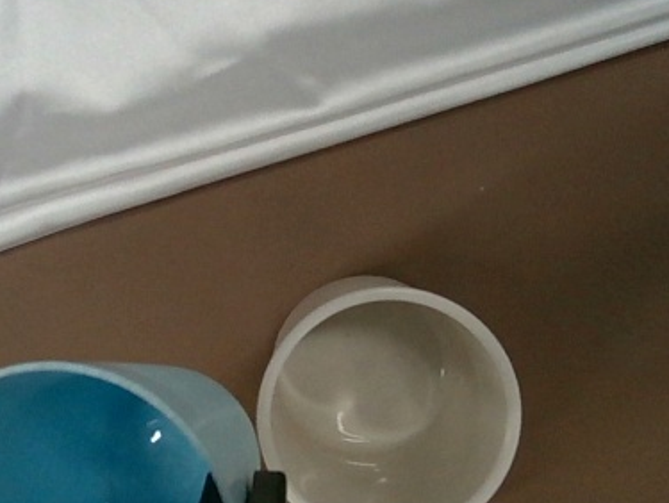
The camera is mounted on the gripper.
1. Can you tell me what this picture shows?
It shows two open cups, one with a blue inside and one white, on a brown surface beside a shiny white cloth.
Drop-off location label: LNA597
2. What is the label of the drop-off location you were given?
LNA597
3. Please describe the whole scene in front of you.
I'm looking down at a brown surface with a shiny white cloth lying across the upper part of the view. Below it are a cup with a bright blue inside and an empty white cup, close together. Small dark tips, probably my gripper's, show at the bottom edge.
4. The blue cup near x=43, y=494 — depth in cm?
~18.5 cm.
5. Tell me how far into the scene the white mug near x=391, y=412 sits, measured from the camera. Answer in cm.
~32.5 cm.
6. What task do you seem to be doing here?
Probably handling the cups
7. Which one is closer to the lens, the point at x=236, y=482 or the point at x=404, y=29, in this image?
The point at x=236, y=482.
